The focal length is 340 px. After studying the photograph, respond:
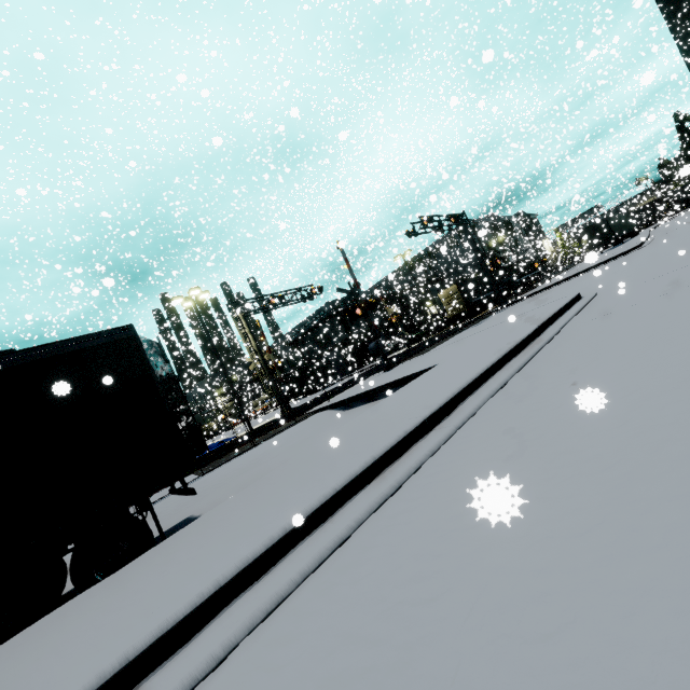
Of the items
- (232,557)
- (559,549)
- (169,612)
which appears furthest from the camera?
(232,557)

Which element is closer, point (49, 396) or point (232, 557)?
point (232, 557)

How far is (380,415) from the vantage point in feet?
21.0

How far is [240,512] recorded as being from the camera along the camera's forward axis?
4.39 m

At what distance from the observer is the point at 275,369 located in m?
26.8

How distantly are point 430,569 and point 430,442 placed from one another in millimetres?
2159

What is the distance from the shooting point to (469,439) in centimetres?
388

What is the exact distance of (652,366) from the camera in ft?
11.5

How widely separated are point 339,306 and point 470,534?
49.5m

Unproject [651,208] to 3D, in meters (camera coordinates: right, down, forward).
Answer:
(61.46, -27.33, 69.12)

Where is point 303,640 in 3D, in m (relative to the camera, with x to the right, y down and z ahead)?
(-0.25, 1.75, 2.04)

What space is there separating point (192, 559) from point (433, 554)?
8.60ft

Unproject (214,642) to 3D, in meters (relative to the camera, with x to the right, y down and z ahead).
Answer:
(-0.87, 1.97, 2.29)

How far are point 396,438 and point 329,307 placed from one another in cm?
4623

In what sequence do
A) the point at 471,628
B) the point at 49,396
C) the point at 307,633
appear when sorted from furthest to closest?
the point at 49,396 > the point at 307,633 > the point at 471,628

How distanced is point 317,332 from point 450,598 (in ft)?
173

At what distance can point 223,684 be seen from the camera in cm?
201

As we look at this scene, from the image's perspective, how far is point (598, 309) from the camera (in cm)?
805

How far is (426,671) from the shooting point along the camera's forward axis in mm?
1507

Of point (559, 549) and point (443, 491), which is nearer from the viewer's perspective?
point (559, 549)

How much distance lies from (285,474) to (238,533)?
1659 mm

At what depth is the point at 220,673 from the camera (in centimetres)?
210

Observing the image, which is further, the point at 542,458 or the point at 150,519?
the point at 150,519
